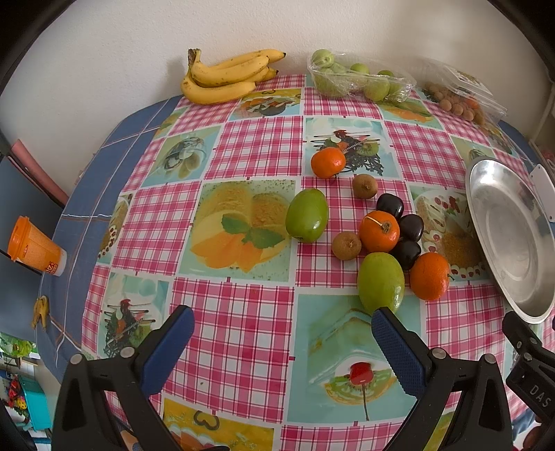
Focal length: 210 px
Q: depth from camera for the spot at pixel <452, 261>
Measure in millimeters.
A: 167
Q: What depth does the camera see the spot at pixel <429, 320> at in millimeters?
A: 150
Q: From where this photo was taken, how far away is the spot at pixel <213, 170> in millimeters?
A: 254
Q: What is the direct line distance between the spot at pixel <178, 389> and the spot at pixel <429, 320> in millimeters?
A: 242
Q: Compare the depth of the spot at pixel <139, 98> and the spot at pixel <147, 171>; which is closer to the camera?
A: spot at pixel <147, 171>
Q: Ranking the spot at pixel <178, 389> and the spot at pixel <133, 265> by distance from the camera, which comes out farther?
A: spot at pixel <133, 265>
